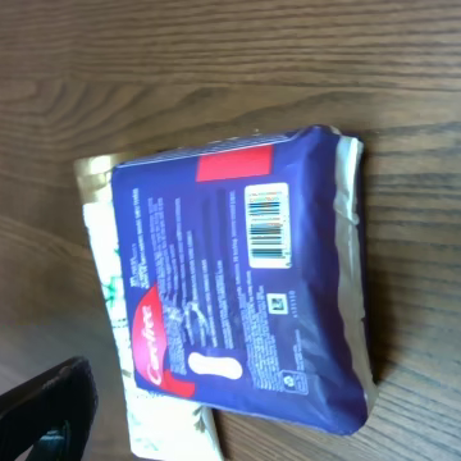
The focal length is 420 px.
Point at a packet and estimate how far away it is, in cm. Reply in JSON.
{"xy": [238, 218], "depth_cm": 16.7}
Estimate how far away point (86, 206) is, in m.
0.231
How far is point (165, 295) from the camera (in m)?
0.192
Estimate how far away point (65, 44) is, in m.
0.301
